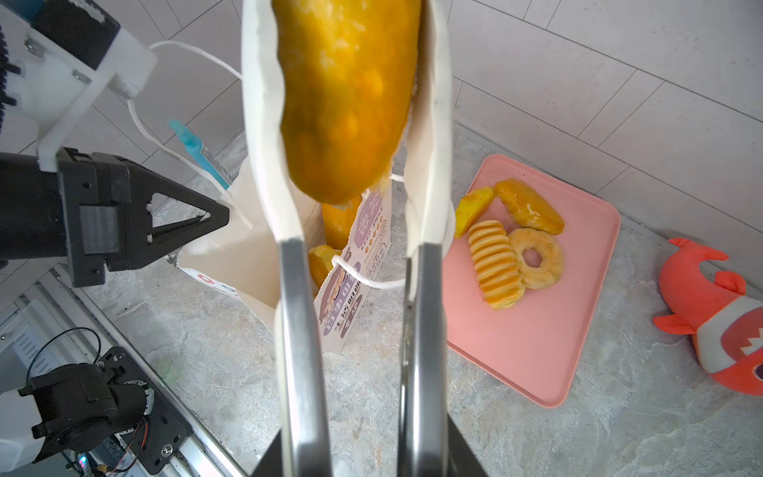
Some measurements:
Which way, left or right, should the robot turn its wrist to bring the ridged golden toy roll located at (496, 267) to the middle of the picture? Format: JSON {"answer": "right"}
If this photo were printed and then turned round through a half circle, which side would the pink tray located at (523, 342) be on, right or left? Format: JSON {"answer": "left"}
